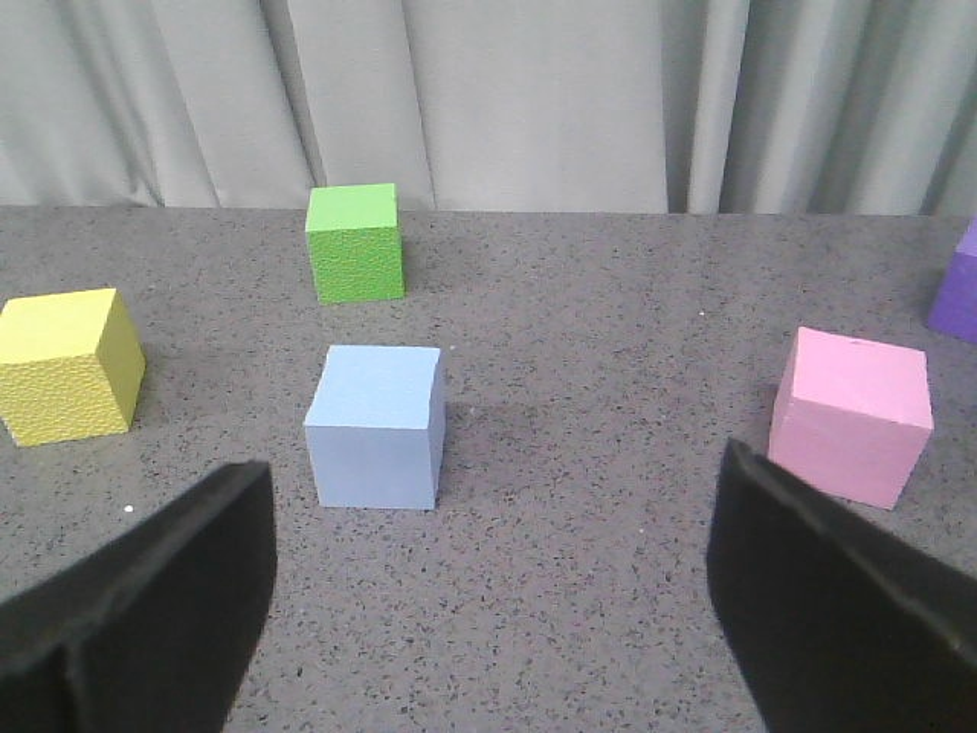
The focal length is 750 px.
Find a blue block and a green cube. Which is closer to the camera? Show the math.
Blue block: pixel (374, 420), depth ≈ 35.6 cm
Green cube: pixel (351, 222), depth ≈ 50.5 cm
Comparison: 35.6 < 50.5
Closer: blue block
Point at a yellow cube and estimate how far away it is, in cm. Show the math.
Pixel: (72, 362)
Edge pixels: (62, 293), (78, 437)
Size in pixels = √((78 - 62)² + (437 - 293)²) = 145 px
Physical size ≈ 8.4 cm
Distance from the camera = focal length · physical size / size in pixels = 750 · 8.4 / 145 = 43.4 cm
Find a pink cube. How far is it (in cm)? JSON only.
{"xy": [852, 416], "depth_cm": 36.0}
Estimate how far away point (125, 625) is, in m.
0.070
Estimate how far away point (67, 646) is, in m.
0.062
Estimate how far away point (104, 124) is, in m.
0.611
